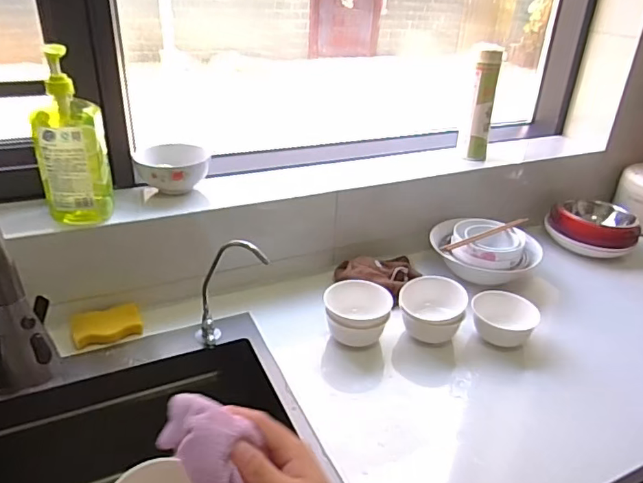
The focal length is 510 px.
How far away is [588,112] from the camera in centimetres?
143.8

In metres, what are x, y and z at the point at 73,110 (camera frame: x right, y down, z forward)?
(-0.383, -0.201, 0.801)

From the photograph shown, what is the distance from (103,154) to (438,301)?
0.615 meters

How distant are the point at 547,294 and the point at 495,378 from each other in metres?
0.863

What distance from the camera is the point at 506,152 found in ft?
5.676

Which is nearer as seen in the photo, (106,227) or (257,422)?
(257,422)

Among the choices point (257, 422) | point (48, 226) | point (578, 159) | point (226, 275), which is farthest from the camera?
point (578, 159)

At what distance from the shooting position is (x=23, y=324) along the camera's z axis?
53.7 cm

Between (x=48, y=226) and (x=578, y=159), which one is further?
(x=578, y=159)

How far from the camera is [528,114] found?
1.572 meters

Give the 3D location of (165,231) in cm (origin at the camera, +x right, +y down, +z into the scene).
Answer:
(-27.0, -1.7, 89.5)

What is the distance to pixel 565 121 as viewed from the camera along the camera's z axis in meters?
1.517

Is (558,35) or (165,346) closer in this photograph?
(165,346)

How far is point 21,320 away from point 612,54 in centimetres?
145.7

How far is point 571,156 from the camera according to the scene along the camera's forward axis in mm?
1496

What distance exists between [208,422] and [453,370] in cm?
64.2

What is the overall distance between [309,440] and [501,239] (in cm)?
62.4

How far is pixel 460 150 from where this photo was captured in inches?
49.20

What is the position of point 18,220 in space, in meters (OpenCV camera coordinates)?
(-0.480, -0.032, 0.827)

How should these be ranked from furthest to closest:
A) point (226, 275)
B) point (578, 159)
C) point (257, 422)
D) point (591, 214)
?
1. point (578, 159)
2. point (591, 214)
3. point (226, 275)
4. point (257, 422)

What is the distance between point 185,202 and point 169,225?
97 mm

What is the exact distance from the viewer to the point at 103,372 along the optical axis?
2.785ft

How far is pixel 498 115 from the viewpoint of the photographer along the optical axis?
1.693 meters
